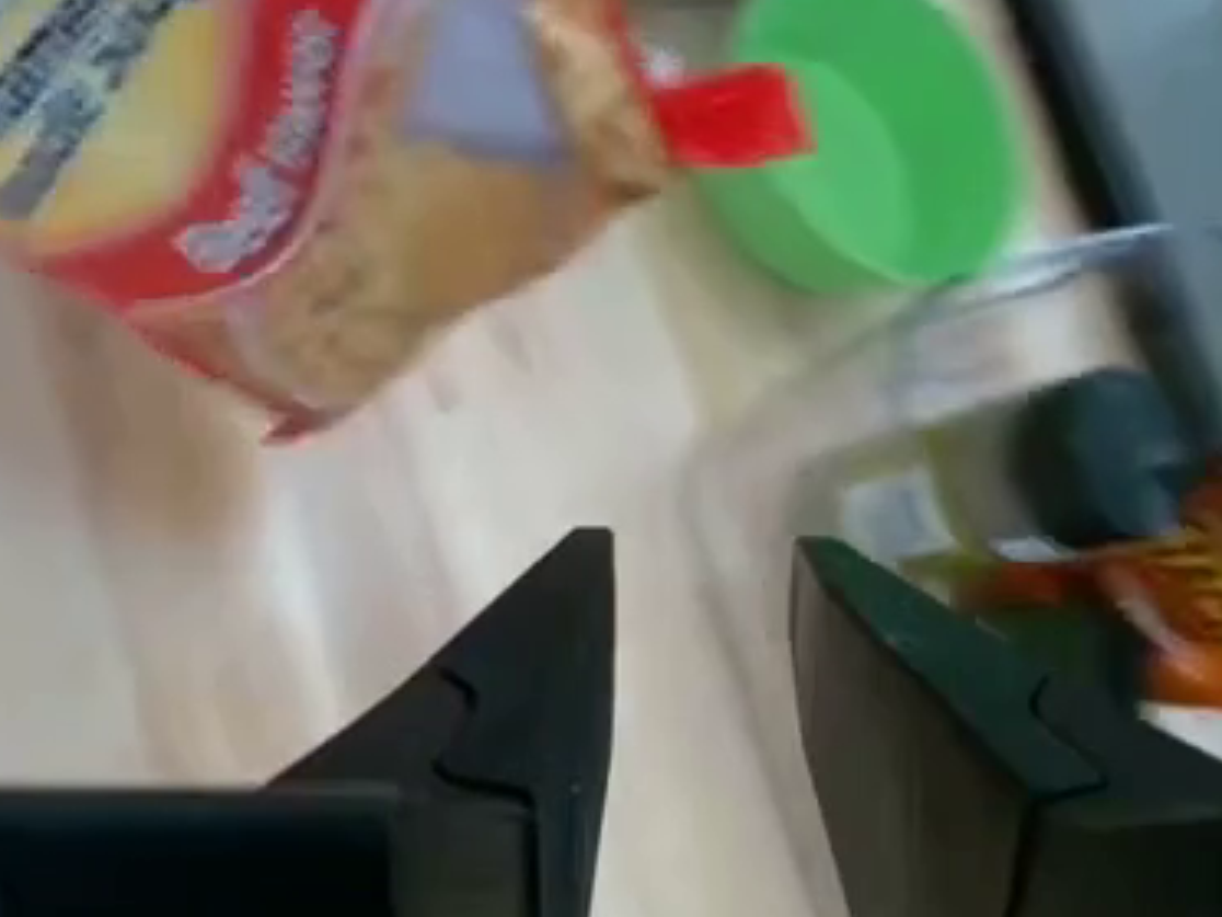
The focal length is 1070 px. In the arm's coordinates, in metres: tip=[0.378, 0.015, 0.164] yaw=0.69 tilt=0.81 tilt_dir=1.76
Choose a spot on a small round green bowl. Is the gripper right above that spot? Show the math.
Small round green bowl: pixel (882, 211)
Where the gripper would land: (323, 683)
Gap right in the picture ≈ 0.189 m
Gap up in the picture ≈ 0.174 m
Picture right, in the arm's axes = (cos(yaw), sin(yaw)) = (cos(0.69), sin(0.69)) = (0.771, 0.637)
Picture up, in the arm's axes = (-sin(yaw), cos(yaw)) = (-0.637, 0.771)
Move = gap right × picture right + gap up × picture up = 0.189 × (0.771, 0.637) + 0.174 × (-0.637, 0.771) = (0.035, 0.255) m
New position = tip + move = (0.378, 0.015) + (0.035, 0.255) = (0.413, 0.270) m
Distance to move = √(0.035² + 0.255²) = 0.257 m
Lined up (within 0.02 m)? 0.257 ≥ 0.02, so no
